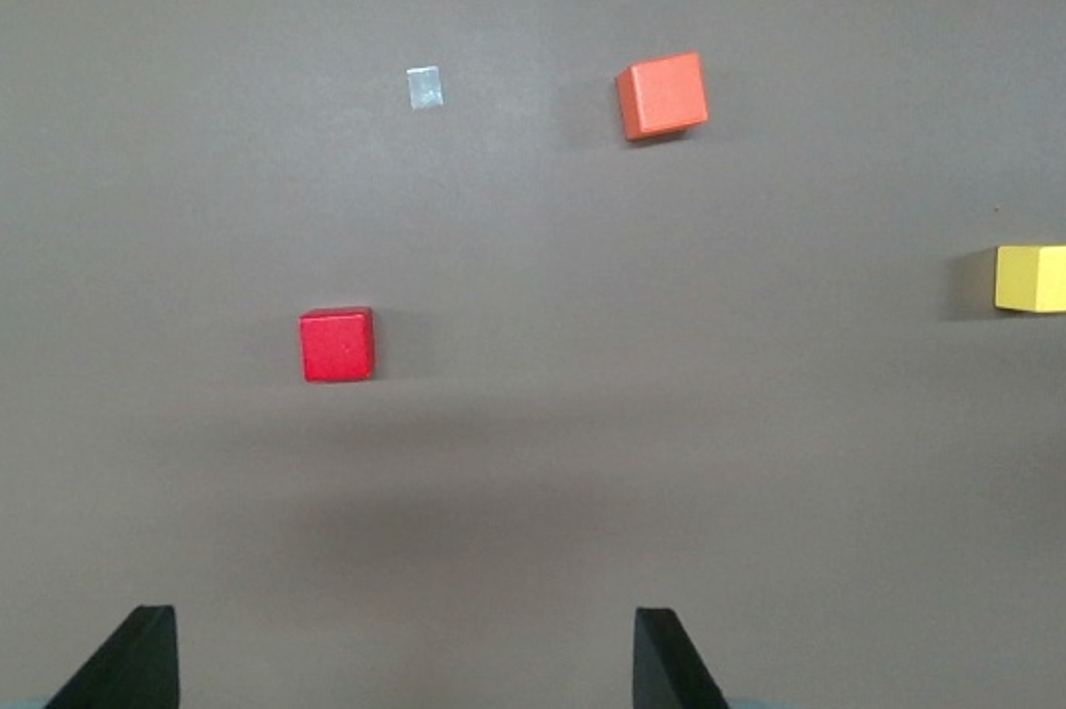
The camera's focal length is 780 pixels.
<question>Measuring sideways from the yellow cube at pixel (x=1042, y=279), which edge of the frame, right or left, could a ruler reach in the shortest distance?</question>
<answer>right</answer>
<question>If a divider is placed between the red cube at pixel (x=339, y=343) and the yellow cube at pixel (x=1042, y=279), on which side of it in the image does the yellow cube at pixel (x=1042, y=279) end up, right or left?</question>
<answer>right</answer>
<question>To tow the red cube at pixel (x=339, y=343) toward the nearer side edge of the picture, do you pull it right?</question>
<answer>no</answer>
